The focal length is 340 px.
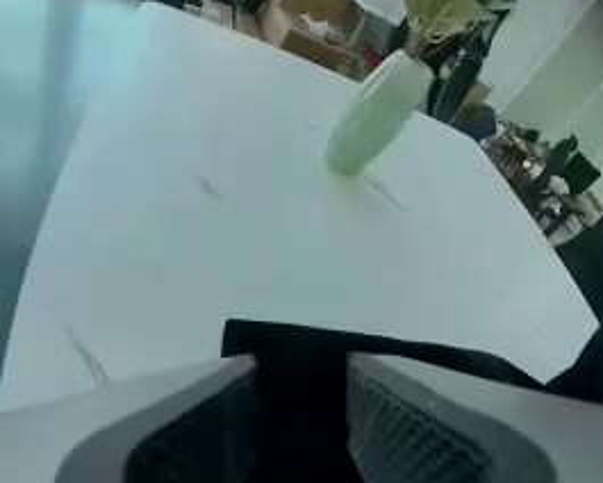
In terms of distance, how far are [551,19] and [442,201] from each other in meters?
3.64

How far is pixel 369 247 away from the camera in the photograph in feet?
0.95

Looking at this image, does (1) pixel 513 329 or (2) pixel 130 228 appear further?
(1) pixel 513 329

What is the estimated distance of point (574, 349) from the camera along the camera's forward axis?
0.37 m

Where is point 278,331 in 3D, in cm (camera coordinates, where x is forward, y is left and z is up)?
(19.3, 1.3, -5.1)

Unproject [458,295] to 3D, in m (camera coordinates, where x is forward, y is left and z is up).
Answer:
(0.311, -0.148, -0.053)

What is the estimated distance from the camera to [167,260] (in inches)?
7.45

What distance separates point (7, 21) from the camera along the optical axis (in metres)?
1.23

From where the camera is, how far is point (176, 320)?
172 millimetres

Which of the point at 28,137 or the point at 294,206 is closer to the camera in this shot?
the point at 294,206

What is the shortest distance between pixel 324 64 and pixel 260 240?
72.72 inches

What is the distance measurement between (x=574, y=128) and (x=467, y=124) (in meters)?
2.18

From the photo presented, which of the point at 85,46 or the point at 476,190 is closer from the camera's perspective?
the point at 476,190

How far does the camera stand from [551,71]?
2.97m

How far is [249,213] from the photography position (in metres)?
0.24

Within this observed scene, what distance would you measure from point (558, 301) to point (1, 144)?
1541mm

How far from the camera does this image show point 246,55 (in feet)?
1.32
